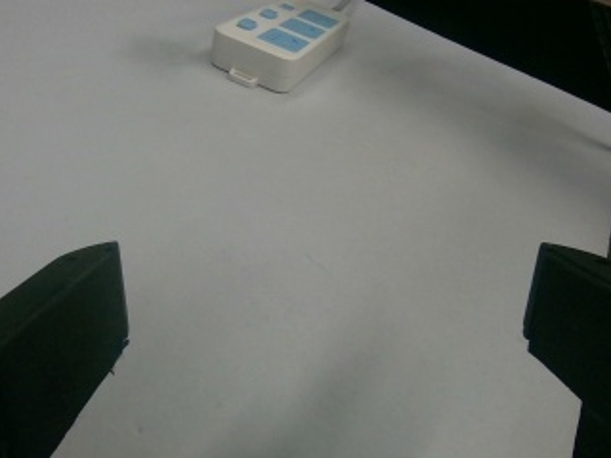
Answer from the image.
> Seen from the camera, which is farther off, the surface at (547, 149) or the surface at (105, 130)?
the surface at (547, 149)
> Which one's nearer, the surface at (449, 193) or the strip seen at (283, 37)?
the surface at (449, 193)
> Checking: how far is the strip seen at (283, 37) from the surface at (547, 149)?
about 25.7 cm
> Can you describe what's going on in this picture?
A pale, mostly bare surface fills the view, with two dark gripper fingers reaching in from the left and right edges. Near the top lies a white box-like device with light blue panels and a small tab on its side. The upper right corner is dark.
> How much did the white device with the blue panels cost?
Can't tell from the photo.
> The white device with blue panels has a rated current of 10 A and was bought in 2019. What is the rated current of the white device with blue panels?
10 A
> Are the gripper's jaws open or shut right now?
The gripper is open, with its fingers wide apart.
